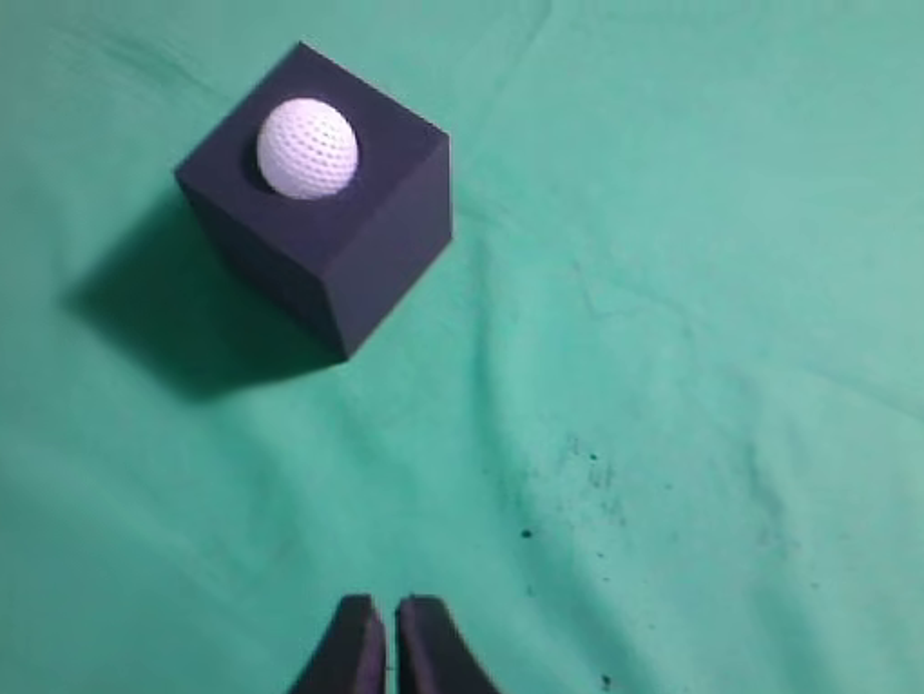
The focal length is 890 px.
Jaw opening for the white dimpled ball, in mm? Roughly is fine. 40mm
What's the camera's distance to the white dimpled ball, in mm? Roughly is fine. 353mm
